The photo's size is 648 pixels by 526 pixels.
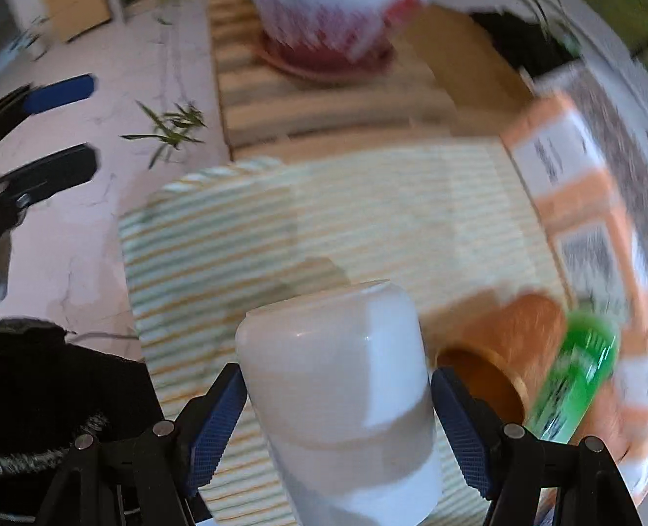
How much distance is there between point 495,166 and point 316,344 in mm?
255

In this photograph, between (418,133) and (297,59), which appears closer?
(297,59)

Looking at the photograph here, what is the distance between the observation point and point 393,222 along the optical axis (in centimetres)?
20.8

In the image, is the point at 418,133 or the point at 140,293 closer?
the point at 140,293

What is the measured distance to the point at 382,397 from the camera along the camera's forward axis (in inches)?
3.38

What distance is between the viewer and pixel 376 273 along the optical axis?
0.644 ft

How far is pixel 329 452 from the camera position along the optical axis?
3.26 inches

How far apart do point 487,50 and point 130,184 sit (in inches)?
56.68

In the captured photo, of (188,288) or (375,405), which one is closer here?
(375,405)

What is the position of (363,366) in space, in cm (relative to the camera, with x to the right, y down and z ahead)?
(1.2, 3.1, 8.6)

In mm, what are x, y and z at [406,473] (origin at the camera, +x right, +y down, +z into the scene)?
(28, 72, 82)

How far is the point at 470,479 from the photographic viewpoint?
6.3 cm

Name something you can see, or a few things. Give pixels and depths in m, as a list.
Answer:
- brown cup [498, 345]: 0.136 m
- green bottle [576, 375]: 0.144 m
- striped cloth [337, 213]: 0.202 m
- white plastic cup [342, 414]: 0.084 m

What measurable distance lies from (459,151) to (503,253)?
0.322 feet

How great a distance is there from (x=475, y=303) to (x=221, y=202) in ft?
0.640

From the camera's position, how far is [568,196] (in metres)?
0.198

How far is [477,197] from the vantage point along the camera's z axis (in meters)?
0.228

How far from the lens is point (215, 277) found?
0.179 m
